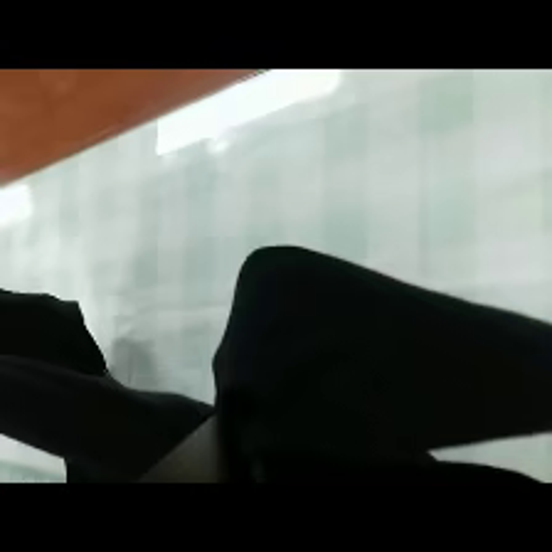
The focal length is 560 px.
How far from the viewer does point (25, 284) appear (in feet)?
2.168

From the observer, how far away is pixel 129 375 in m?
0.529

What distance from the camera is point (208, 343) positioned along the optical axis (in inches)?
18.52

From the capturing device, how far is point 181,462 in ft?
0.465

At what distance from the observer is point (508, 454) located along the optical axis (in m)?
0.324

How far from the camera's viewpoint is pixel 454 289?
0.359 m
